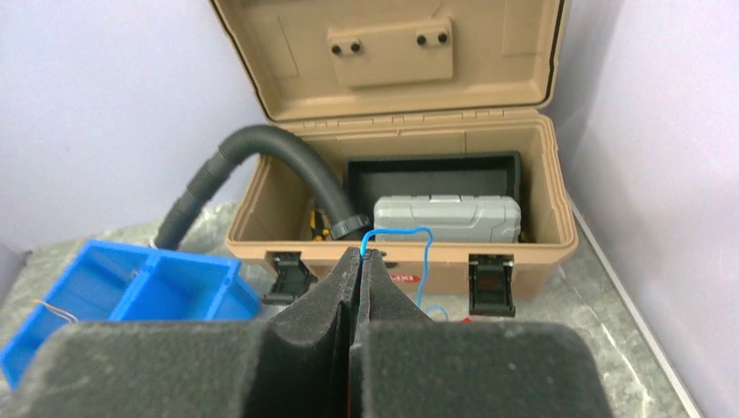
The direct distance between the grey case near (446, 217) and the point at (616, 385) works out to 0.303 meters.
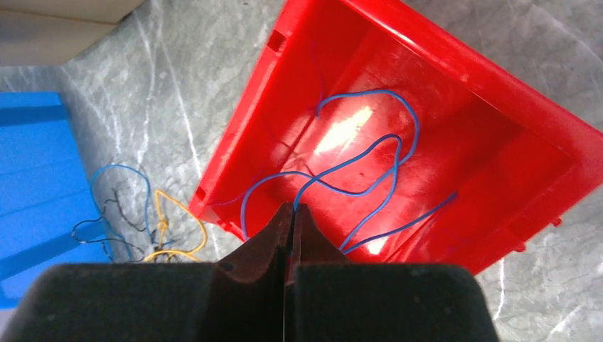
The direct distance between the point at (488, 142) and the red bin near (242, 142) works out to 0.130 meters.
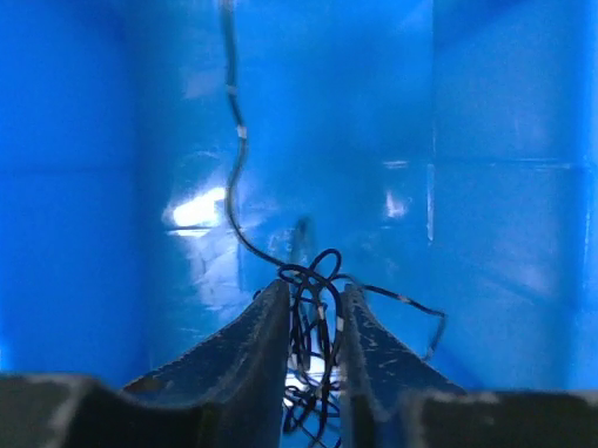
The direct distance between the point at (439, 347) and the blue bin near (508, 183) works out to 0.090 meters.
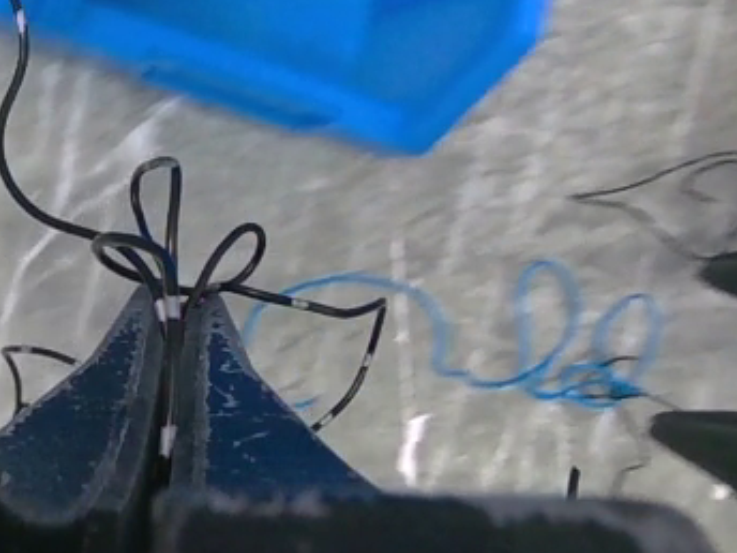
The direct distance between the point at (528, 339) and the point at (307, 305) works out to 0.112 meters.
